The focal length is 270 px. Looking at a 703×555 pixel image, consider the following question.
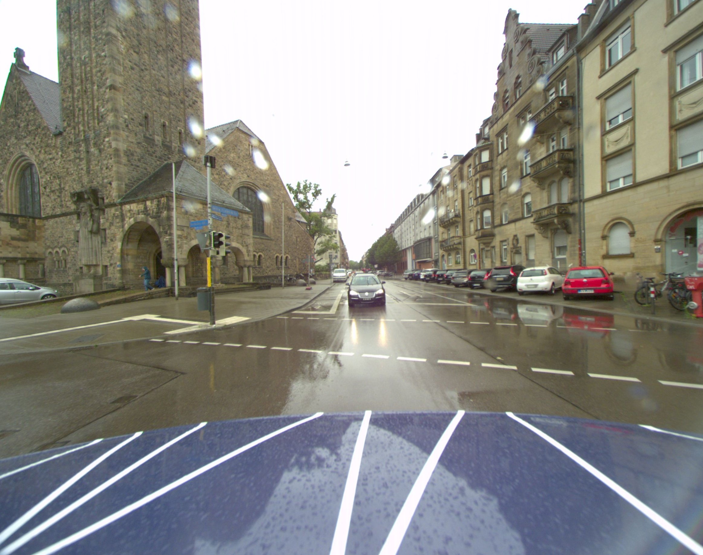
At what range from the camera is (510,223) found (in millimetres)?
25141

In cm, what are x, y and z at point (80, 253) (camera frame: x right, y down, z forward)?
(-2095, -185, 2287)

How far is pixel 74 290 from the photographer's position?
76.1 ft

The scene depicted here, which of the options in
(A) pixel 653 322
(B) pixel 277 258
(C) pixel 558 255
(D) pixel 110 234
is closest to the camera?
(A) pixel 653 322

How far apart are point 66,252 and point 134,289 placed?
331 inches

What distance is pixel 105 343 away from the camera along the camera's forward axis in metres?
8.25

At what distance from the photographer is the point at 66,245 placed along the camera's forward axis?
2373 centimetres

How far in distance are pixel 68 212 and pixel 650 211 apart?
39.0 metres

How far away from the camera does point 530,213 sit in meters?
24.2

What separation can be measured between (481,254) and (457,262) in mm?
6793

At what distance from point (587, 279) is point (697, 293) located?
13.2 ft

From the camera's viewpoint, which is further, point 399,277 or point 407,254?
point 407,254

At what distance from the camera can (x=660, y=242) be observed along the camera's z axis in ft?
40.7

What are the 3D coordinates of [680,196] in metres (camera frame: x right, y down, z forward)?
(15.11, -3.69, 11.54)

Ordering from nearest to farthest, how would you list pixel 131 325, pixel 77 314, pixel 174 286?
pixel 131 325 → pixel 77 314 → pixel 174 286

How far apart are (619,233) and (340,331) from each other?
57.2 ft

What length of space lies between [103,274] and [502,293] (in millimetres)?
28299

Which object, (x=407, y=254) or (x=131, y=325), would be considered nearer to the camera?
(x=131, y=325)

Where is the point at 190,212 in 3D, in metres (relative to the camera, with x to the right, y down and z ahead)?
(-10.85, -4.44, 19.47)

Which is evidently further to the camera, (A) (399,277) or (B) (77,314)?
(A) (399,277)

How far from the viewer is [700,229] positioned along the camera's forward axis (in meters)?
11.1

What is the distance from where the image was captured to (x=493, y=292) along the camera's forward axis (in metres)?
17.2

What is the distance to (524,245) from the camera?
23.2 m
